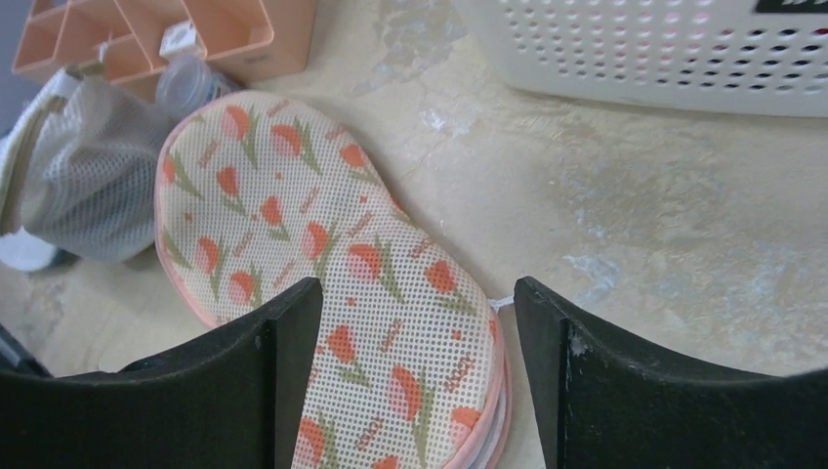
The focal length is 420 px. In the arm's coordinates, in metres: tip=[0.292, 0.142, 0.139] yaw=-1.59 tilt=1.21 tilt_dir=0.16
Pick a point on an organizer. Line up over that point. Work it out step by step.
Organizer: at (254, 31)
Where the gripper would land: (495, 311)
Error right in the image ≈ -0.237 m
Error up in the image ≈ 0.292 m
Image right, in the arm's axes = (cos(yaw), sin(yaw)) = (cos(-1.59), sin(-1.59)) = (-0.019, -1.000)
Image up, in the arm's axes = (-sin(yaw), cos(yaw)) = (1.000, -0.019)
Move = error right × image right + error up × image up = -0.237 × (-0.019, -1.000) + 0.292 × (1.000, -0.019) = (0.297, 0.231) m
Target = tip + move = (0.292, 0.142) + (0.297, 0.231) = (0.589, 0.373) m
Length of the move = √(0.297² + 0.231²) = 0.376 m
Lined up already (within 0.02 m)? 0.376 ≥ 0.02, so no
